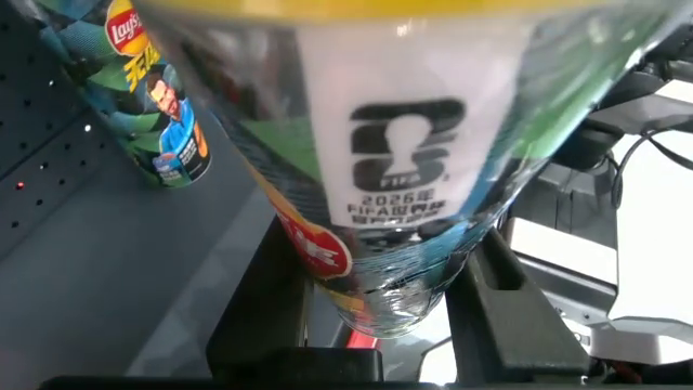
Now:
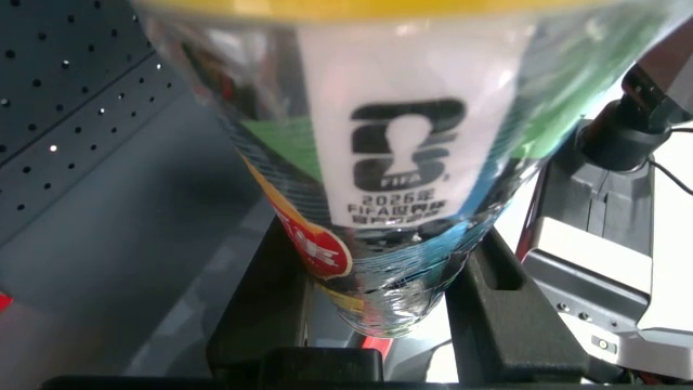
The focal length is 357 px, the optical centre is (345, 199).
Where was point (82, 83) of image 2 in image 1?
[47, 121]
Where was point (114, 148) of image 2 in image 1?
[84, 181]
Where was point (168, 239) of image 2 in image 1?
[142, 268]
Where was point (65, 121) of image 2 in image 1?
[31, 158]
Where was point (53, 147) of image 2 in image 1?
[20, 184]
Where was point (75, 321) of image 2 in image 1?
[49, 358]
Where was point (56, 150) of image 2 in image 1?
[24, 186]
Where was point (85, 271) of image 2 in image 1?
[58, 306]
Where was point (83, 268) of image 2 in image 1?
[57, 303]
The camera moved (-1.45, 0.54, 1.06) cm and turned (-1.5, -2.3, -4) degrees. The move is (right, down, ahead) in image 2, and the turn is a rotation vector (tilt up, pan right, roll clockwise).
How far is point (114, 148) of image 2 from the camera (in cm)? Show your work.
In image 1: (84, 181)
Lens distortion: small
Without the rotation = (84, 181) rotated by (1.5, 2.3, 4) degrees = (107, 155)
Disparity in x = 107 − 114 = -7 px, too small to triangulate
Depth by eye ≈ 34.0 cm
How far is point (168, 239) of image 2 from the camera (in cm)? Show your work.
In image 1: (142, 268)
Lens distortion: small
Without the rotation = (142, 268) rotated by (1.5, 2.3, 4) degrees = (157, 244)
Disparity in x = 157 − 168 = -11 px
Pixels from centre = 157 − 345 = -188 px
Depth = (focal length × move right − pixels from centre × move ahead) ÷ disparity = (357 × (-1.45) − (-188) × 1.06) ÷ (-11) = (-517.65 − (-199.28)) ÷ (-11) = -318.37 ÷ (-11) = 28.9 cm
